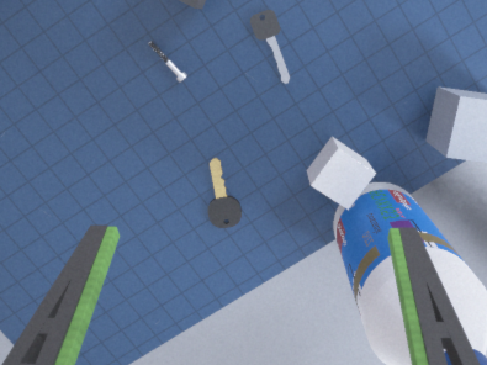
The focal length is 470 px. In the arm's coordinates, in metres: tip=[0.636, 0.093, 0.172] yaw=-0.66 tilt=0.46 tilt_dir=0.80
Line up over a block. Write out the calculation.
Block: at (339, 173)
Spot straight below the gripper: (260, 92)
Error right in the image ≈ 0.053 m
Error up in the image ≈ -0.051 m
Image right, in the arm's axes = (cos(yaw), sin(yaw)) = (cos(-0.66), sin(-0.66)) = (0.790, -0.613)
Image up, in the arm's axes = (-sin(yaw), cos(yaw)) = (0.613, 0.790)
Move = error right × image right + error up × image up = 0.053 × (0.790, -0.613) + (-0.051) × (0.613, 0.790) = (0.011, -0.073) m
Target = tip + move = (0.636, 0.093) + (0.011, -0.073) = (0.647, 0.020) m
Length of the move = √(0.011² + (-0.073)²) = 0.074 m
Already lined up (within 0.02 m)? 0.074 ≥ 0.02, so no
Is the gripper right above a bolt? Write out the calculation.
Bolt: at (168, 62)
Spot straight below the gripper: (260, 92)
Error right in the image ≈ -0.063 m
Error up in the image ≈ 0.022 m
Image right, in the arm's axes = (cos(yaw), sin(yaw)) = (cos(-0.66), sin(-0.66)) = (0.790, -0.613)
Image up, in the arm's axes = (-sin(yaw), cos(yaw)) = (0.613, 0.790)
Move = error right × image right + error up × image up = -0.063 × (0.790, -0.613) + 0.022 × (0.613, 0.790) = (-0.036, 0.056) m
Target = tip + move = (0.636, 0.093) + (-0.036, 0.056) = (0.600, 0.149) m
Length of the move = √((-0.036)² + 0.056²) = 0.067 m
Lined up (within 0.02 m)? 0.067 ≥ 0.02, so no
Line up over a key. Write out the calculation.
Key: at (269, 33)
Spot straight below the gripper: (260, 92)
Error right in the image ≈ 0.007 m
Error up in the image ≈ 0.041 m
Image right, in the arm's axes = (cos(yaw), sin(yaw)) = (cos(-0.66), sin(-0.66)) = (0.790, -0.613)
Image up, in the arm's axes = (-sin(yaw), cos(yaw)) = (0.613, 0.790)
Move = error right × image right + error up × image up = 0.007 × (0.790, -0.613) + 0.041 × (0.613, 0.790) = (0.031, 0.028) m
Target = tip + move = (0.636, 0.093) + (0.031, 0.028) = (0.667, 0.121) m
Length of the move = √(0.031² + 0.028²) = 0.042 m
Already lined up (within 0.02 m)? 0.042 ≥ 0.02, so no
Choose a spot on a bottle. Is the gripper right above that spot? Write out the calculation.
Bottle: at (379, 280)
Spot straight below the gripper: (260, 92)
Error right in the image ≈ 0.062 m
Error up in the image ≈ -0.082 m
Image right, in the arm's axes = (cos(yaw), sin(yaw)) = (cos(-0.66), sin(-0.66)) = (0.790, -0.613)
Image up, in the arm's axes = (-sin(yaw), cos(yaw)) = (0.613, 0.790)
Move = error right × image right + error up × image up = 0.062 × (0.790, -0.613) + (-0.082) × (0.613, 0.790) = (-0.001, -0.103) m
Target = tip + move = (0.636, 0.093) + (-0.001, -0.103) = (0.635, -0.010) m
Length of the move = √((-0.001)² + (-0.103)²) = 0.103 m
Lined up (within 0.02 m)? 0.103 ≥ 0.02, so no
